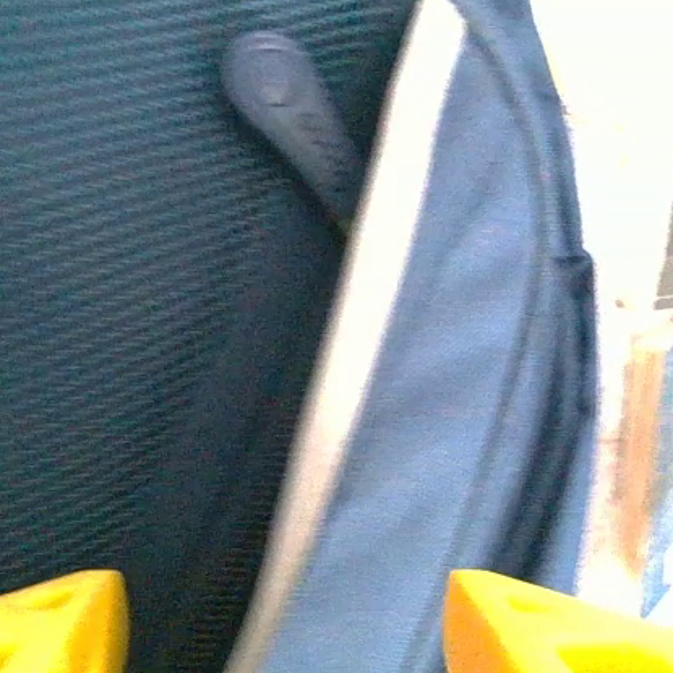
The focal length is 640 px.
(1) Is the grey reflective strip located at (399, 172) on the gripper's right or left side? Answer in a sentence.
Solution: The grey reflective strip located at (399, 172) is positioned to the gripper's right.
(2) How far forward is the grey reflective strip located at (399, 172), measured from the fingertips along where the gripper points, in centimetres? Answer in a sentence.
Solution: Along the gripper's pointing direction, the grey reflective strip located at (399, 172) lies ahead of the fingertips by 3.4 cm.
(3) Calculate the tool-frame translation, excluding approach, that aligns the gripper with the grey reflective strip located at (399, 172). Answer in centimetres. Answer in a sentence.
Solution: The alignment correction needed for the grey reflective strip located at (399, 172) in the gripper's own frame is 1.9 cm to the right and 5.5 cm up.
